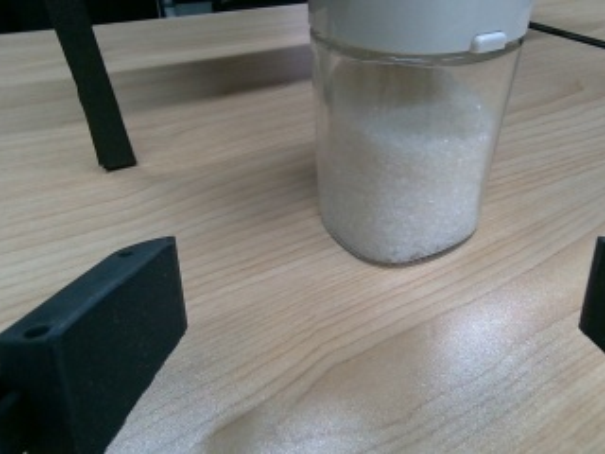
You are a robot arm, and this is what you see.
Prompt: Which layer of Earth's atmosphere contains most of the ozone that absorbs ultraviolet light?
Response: Most of that ozone is in the stratosphere.

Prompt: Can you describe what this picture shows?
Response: A clear container with a pale lid, partly filled with white granules, stands on a light wooden table between the dark jaws of a gripper.

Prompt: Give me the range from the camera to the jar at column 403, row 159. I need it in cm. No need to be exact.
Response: 17 centimetres.

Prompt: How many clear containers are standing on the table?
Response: There is one clear container on the table.

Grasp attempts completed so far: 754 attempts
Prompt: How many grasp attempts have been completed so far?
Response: So far, 754 grasp attempts have been completed.

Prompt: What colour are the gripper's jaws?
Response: The gripper's jaws are black.

